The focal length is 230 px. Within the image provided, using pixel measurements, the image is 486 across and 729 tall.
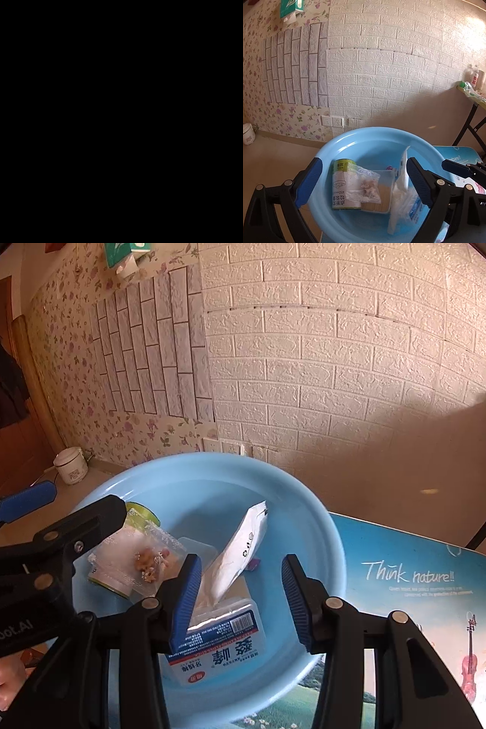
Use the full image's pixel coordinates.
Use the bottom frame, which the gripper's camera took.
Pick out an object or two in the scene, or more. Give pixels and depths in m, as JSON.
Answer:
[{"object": "tissue pack", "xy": [218, 639], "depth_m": 0.128}, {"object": "desk", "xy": [427, 579], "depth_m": 0.200}]

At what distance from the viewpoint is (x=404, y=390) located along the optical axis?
0.460 metres

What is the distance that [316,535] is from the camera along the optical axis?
0.547 ft

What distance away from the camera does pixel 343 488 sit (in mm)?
744

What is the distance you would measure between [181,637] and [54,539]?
0.198 feet

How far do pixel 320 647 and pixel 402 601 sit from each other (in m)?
0.212

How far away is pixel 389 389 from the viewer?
48.1 cm

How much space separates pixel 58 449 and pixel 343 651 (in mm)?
2228

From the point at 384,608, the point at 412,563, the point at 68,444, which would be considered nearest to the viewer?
the point at 384,608

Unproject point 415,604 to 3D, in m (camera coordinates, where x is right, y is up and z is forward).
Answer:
(0.200, -0.132, 0.180)

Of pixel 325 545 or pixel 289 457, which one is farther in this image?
pixel 289 457

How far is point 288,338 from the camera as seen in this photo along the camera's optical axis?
0.520 m

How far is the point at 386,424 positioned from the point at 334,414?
0.159 m

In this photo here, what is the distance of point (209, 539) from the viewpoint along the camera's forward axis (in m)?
0.270

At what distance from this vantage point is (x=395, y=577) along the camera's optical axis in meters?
0.213

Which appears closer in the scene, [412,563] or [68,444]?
[412,563]

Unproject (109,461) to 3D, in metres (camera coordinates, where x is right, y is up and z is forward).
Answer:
(-0.887, 0.172, 1.332)

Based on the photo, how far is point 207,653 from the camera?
0.123 metres
